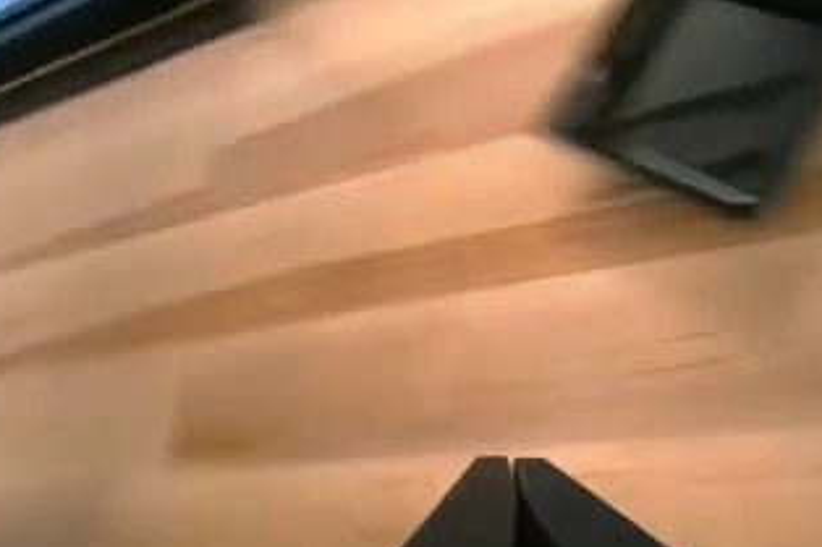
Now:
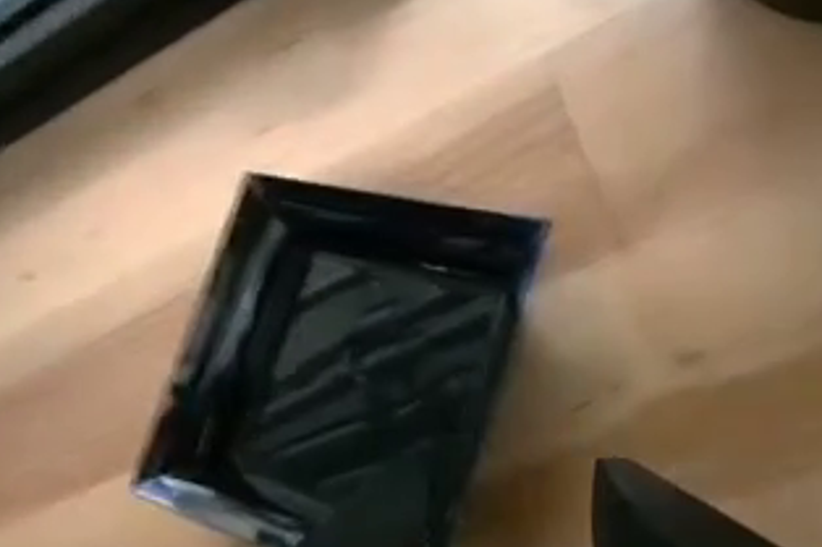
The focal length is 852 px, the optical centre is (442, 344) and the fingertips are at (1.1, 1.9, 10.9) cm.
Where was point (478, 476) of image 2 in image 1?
[793, 163]
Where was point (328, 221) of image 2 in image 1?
out of view
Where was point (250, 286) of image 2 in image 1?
[654, 10]
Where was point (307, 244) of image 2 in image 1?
out of view
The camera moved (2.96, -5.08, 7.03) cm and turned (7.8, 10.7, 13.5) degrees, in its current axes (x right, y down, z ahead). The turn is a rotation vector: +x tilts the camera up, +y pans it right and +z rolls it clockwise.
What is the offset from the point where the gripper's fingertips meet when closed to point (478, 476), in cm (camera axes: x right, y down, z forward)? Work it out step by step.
In image 1: (793, 163)
Lens distortion: small
Without the rotation = (793, 163) rotated by (-7.8, -10.7, -13.5) degrees = (580, 234)
Disparity in y = 234 - 476 = -242 px
Pixels from centre = 234 - 344 = -110 px
Depth = (focal length * move down - pixels from centre * move ahead) / disparity = (852 * (-5.08) - (-110) * 7.03) / (-242) = (-4328.16 - (-773.3)) / (-242) = -3554.86 / (-242) = 14.7 cm
Right of the camera = (x - centre x) * depth / focal length = (478 - 442) * 14.7 / 852 = 0.6 cm
Down from the camera = (y - centre y) * depth / focal length = (476 - 344) * 14.7 / 852 = 2.3 cm
Offset = (right, down, depth) - fingertips = (0.6, 2.3, 14.7) - (1.1, 1.9, 10.9) = (-0.5, 0.4, 3.8) cm
Between the fingers? no
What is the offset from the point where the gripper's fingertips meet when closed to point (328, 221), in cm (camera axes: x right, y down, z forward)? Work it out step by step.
In image 1: out of view, so can't triangulate
Depth by eye: about 16.1 cm
Right of the camera = (x - centre x) * depth / focal length = (328 - 442) * 16.1 / 852 = -2.2 cm
Down from the camera = (y - centre y) * depth / focal length = (221 - 344) * 16.1 / 852 = -2.3 cm
Offset = (right, down, depth) - fingertips = (-2.2, -2.3, 16.1) - (1.1, 1.9, 10.9) = (-3.3, -4.2, 5.2) cm
Between the fingers? no
